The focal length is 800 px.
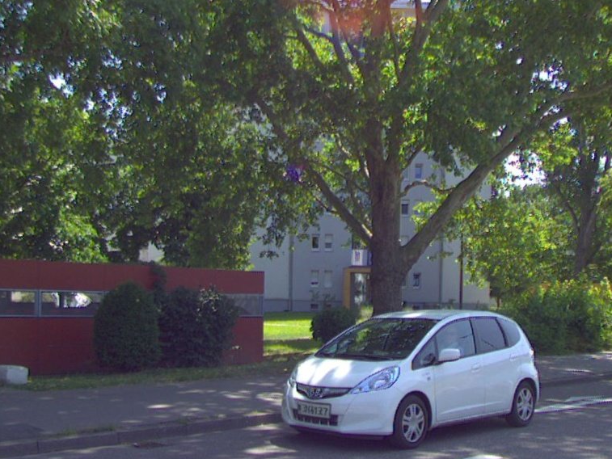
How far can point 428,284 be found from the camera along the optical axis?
201ft

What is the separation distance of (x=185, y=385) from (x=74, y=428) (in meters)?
4.28

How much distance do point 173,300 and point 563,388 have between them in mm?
7992

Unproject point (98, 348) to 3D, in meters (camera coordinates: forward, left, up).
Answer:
(15.23, 4.05, -2.23)

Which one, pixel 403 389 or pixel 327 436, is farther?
pixel 327 436

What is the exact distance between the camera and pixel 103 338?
15099 mm

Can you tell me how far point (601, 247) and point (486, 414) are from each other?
5449 cm

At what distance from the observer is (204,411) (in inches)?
403

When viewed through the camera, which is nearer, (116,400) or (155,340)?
(116,400)

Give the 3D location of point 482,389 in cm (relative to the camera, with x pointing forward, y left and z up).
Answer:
(985, -214, -188)

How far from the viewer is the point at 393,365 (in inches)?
353

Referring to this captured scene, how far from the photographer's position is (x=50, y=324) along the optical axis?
16018 mm

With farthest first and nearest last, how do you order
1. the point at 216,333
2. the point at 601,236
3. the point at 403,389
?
the point at 601,236
the point at 216,333
the point at 403,389

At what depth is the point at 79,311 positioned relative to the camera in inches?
651

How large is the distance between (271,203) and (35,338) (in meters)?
10.8

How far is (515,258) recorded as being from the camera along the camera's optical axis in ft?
104

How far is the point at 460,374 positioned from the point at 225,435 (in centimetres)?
288

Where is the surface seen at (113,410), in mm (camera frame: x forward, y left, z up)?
(10099, 2497, -2260)

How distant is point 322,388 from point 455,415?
1670mm

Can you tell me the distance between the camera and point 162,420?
378 inches

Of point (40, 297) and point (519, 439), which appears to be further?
point (40, 297)

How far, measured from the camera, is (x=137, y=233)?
42.0 meters

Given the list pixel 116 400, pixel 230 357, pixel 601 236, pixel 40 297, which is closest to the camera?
pixel 116 400
